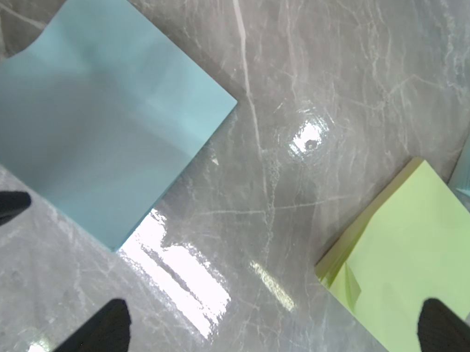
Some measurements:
Question: Find the left/right offset of the green page at (418, 251) relative to the tips of the gripper. Measure in metres. Digits only. Use signs: + is right.
Answer: +0.072

Question: The blue page at (140, 103) — how far ahead of the fingertips along the approach axis? Measure in metres. Digits only.
Answer: 0.067

Question: Would a 0.03 m advance of the TCP along its approach vector fall short of the green page at (418, 251)?
Answer: Yes

